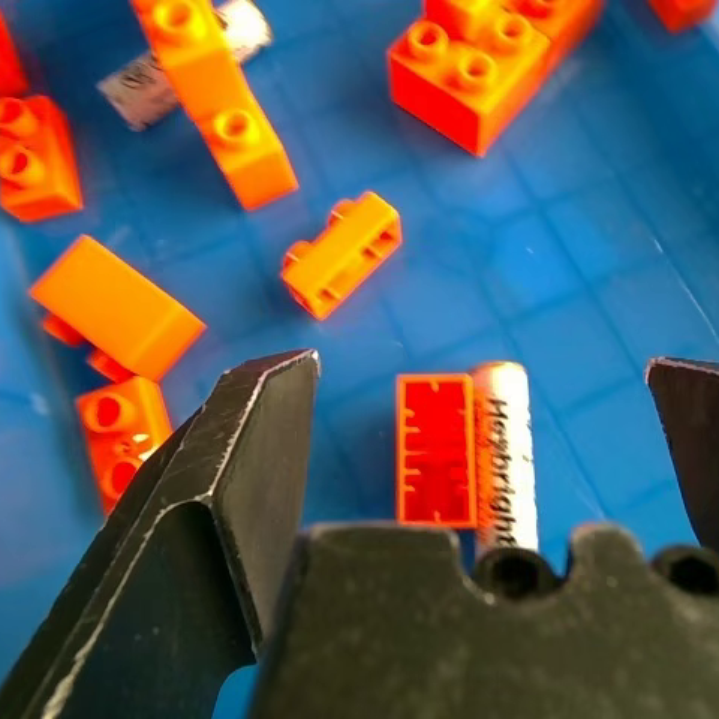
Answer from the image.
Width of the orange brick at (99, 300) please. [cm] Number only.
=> 2
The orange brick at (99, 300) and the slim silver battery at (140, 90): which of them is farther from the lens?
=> slim silver battery
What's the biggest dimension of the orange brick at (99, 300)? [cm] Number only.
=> 3
